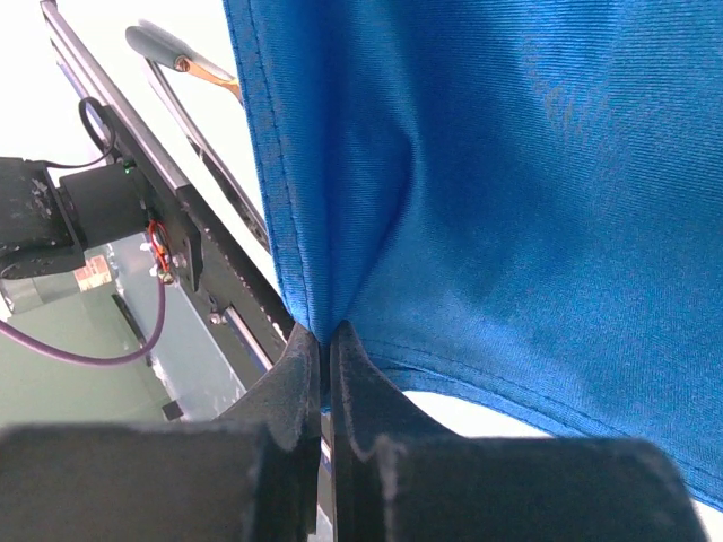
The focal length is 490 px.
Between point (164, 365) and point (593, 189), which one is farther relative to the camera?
point (164, 365)

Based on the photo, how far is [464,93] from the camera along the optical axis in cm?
12.9

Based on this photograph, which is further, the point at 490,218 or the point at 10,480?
the point at 490,218

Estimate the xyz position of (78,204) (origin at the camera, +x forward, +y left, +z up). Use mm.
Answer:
(364, 220, 51)

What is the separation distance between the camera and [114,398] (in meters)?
1.08

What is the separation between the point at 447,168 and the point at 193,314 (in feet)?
1.21

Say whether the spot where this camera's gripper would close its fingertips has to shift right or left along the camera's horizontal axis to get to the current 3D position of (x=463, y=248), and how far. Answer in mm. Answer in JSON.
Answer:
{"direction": "right", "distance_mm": 41}

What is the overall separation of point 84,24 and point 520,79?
1.459 ft

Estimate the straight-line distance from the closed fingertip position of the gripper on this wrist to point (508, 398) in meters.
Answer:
0.06

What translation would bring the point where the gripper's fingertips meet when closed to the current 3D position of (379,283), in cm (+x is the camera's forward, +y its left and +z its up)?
(0.9, -1.6, 1.3)

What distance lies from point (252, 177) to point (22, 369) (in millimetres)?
1020

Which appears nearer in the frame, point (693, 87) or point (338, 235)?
point (693, 87)

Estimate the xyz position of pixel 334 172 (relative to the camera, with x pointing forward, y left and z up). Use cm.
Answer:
(13.8, 0.8, 2.8)

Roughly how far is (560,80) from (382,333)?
91mm

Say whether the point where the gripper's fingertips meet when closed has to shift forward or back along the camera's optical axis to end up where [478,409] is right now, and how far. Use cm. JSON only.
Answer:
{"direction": "forward", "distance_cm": 2.0}

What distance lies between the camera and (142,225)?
1.327ft

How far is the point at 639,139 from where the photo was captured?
103mm

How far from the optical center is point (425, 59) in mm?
132

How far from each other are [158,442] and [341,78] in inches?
4.87

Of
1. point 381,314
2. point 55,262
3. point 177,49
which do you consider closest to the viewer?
point 381,314

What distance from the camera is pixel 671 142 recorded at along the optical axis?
99 mm

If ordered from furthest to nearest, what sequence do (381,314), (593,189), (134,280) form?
(134,280) > (381,314) > (593,189)

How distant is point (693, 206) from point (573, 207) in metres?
0.02

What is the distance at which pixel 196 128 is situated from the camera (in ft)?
0.95

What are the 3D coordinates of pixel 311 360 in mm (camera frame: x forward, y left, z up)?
(106, 11, -20)

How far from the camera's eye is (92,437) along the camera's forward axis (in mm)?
31

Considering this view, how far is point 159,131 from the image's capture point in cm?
35.1
